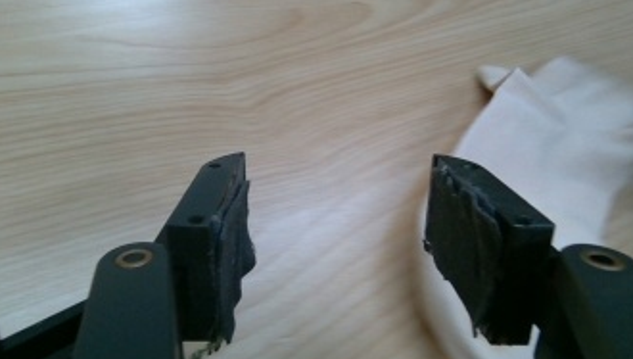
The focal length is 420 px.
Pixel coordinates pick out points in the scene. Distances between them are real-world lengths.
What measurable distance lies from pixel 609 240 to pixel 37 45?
254 mm

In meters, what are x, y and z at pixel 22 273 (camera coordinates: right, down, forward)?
(-0.082, 0.026, 0.111)

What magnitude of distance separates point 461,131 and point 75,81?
16.4 cm

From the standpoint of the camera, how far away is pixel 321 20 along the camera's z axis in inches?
8.06

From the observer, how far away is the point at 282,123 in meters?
0.166

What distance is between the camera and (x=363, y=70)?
0.197 m

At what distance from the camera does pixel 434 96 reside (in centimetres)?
20.5

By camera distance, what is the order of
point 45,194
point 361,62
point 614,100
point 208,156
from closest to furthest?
1. point 45,194
2. point 208,156
3. point 361,62
4. point 614,100

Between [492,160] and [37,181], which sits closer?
[37,181]

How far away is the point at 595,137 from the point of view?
226mm

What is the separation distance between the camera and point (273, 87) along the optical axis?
6.84 inches

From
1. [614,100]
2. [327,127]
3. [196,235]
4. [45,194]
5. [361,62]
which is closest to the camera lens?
[196,235]

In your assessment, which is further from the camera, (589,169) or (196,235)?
(589,169)

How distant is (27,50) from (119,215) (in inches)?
2.88

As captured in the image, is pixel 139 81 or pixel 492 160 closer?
pixel 139 81

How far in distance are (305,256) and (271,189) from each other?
0.090 ft

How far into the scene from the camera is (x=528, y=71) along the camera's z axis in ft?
0.795

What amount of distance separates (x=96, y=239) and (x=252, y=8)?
0.412 ft

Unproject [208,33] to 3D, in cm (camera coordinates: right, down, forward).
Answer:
(-4.7, -6.3, 17.6)

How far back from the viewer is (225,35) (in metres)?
0.179

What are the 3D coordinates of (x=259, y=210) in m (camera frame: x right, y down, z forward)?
(-0.020, 0.011, 0.145)

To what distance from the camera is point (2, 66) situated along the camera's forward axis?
0.138 m

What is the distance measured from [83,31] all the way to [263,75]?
7.1 cm
